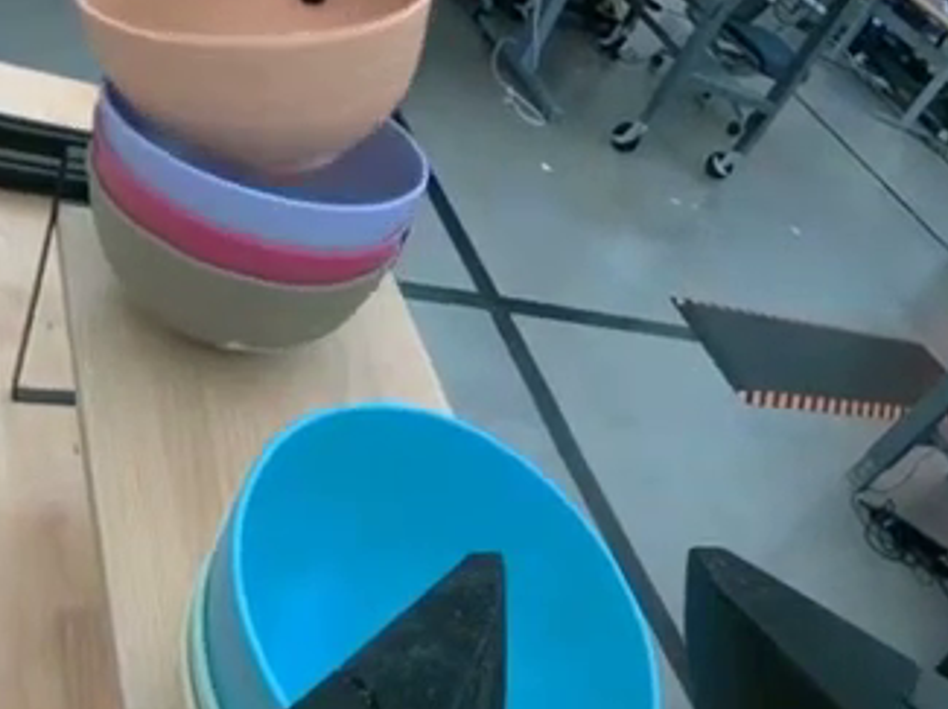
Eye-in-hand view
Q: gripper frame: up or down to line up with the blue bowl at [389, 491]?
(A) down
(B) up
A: (A) down
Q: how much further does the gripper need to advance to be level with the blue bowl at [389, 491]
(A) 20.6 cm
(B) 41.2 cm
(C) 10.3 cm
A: (A) 20.6 cm
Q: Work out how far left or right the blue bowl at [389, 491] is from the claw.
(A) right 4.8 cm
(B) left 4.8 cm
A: (B) left 4.8 cm
